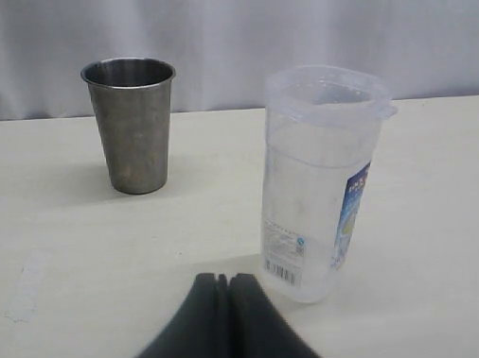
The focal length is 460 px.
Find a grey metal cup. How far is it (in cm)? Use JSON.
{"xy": [131, 89], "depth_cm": 42.6}
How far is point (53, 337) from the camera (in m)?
0.343
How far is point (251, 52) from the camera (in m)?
0.665
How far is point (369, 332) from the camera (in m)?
0.355
